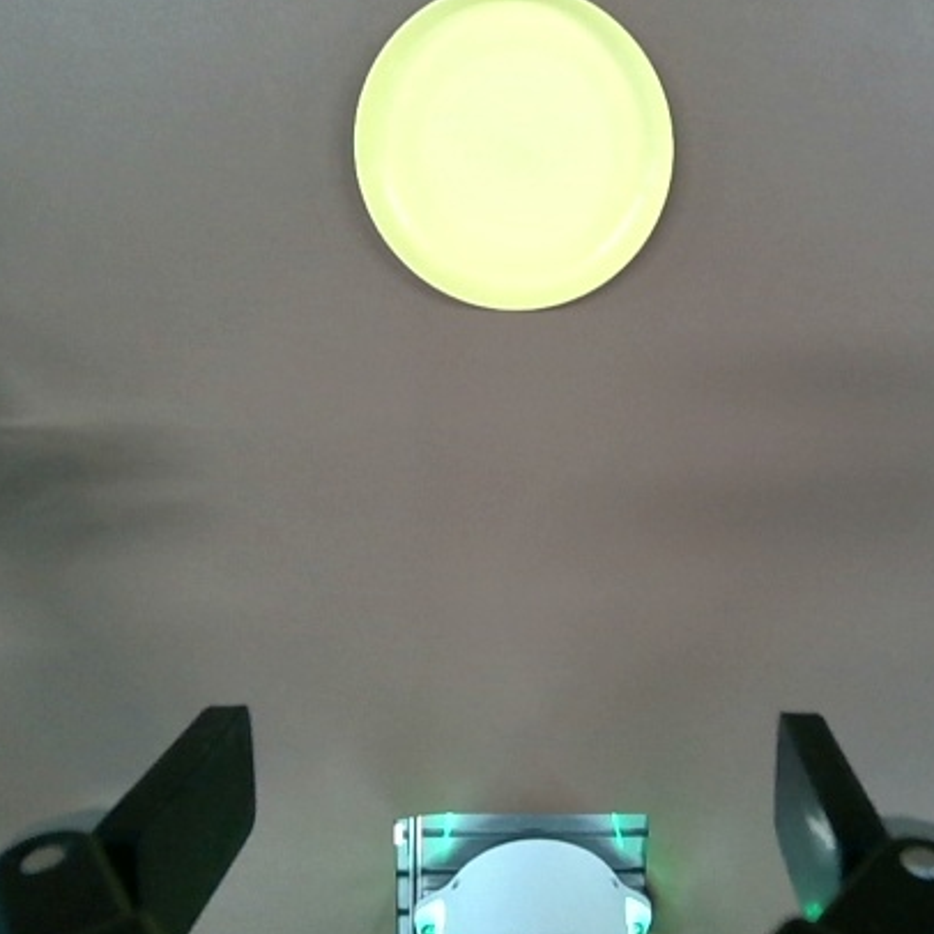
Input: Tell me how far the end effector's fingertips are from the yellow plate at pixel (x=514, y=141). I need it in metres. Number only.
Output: 0.424
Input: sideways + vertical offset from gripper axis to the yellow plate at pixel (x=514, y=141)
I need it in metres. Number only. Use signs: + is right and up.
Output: -0.026, 0.176
